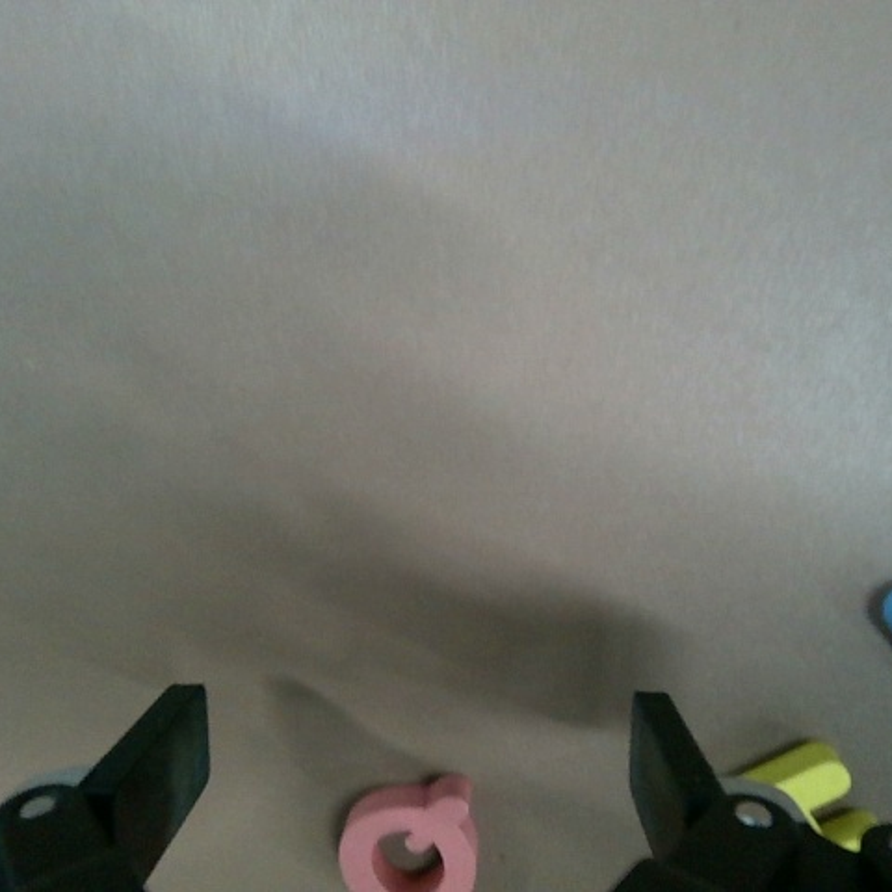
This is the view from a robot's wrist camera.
shift to point the fingers at the pink letter located at (x=407, y=842): 3 mm to the left; 27 mm down
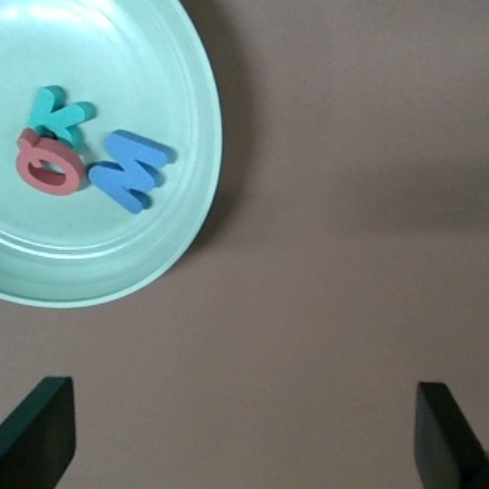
shift to point the fingers at the red letter located at (x=50, y=166): 107 mm to the left; 63 mm up
